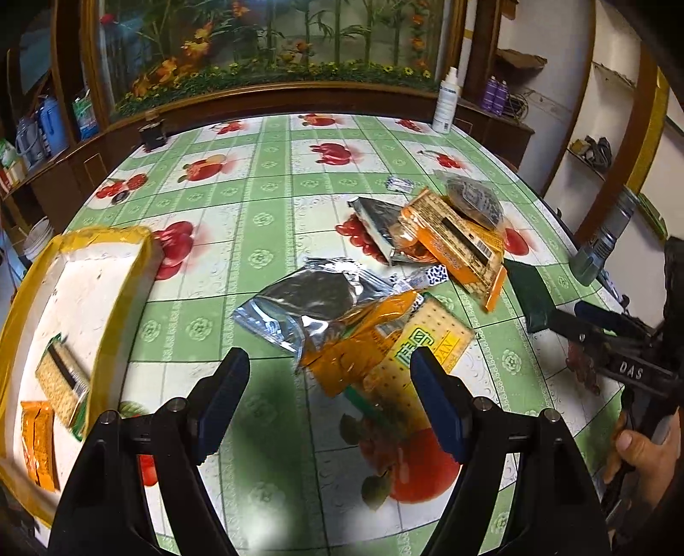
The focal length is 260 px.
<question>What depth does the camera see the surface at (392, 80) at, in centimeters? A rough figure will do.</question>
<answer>101 cm.</answer>
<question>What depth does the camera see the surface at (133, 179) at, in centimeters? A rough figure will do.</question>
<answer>33 cm.</answer>
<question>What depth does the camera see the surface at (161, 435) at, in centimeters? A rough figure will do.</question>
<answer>5 cm.</answer>
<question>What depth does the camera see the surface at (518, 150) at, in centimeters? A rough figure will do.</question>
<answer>114 cm.</answer>
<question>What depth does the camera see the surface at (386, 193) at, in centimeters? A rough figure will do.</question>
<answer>31 cm.</answer>
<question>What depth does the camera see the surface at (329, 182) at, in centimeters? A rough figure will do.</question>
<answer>32 cm.</answer>
